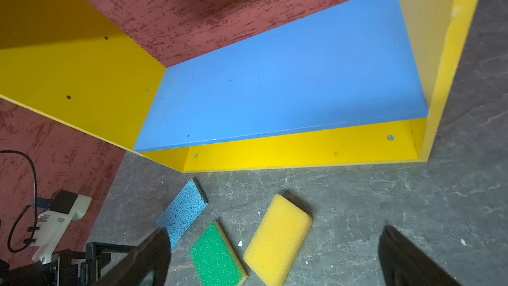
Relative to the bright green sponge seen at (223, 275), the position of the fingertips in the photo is higher.
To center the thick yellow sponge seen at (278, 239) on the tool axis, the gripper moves 0.9 cm to the right and 21.9 cm down.
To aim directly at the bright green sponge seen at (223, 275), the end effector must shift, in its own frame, down.
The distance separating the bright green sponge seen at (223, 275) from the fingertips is 33.2 cm.
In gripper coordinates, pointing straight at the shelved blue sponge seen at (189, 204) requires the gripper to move down.
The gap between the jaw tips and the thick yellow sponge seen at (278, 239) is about 27.2 cm.
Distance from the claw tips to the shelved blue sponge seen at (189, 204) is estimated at 42.9 cm.
